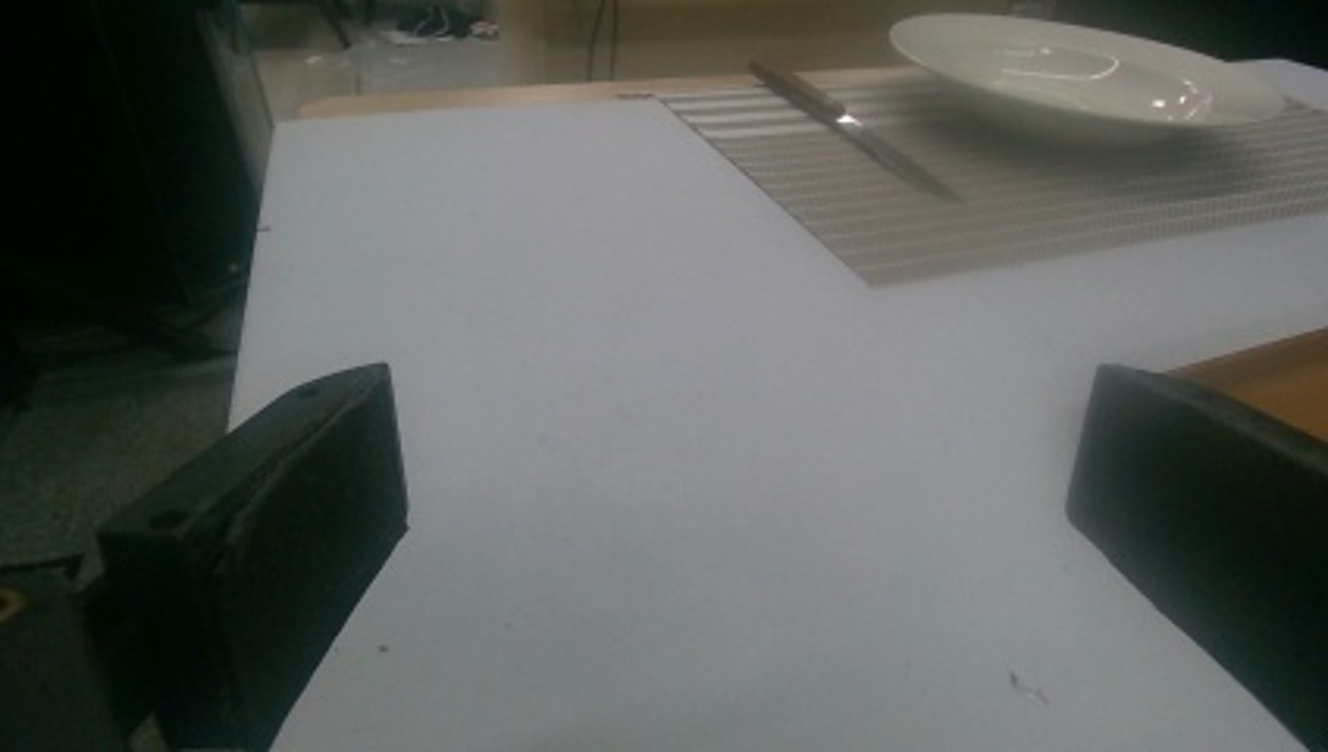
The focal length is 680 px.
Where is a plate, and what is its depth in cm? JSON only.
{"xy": [1082, 86], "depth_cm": 44.7}
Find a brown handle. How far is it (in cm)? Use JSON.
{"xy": [787, 83], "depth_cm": 42.8}
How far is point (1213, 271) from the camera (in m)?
0.286
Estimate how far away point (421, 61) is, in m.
2.537
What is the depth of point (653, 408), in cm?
20.0
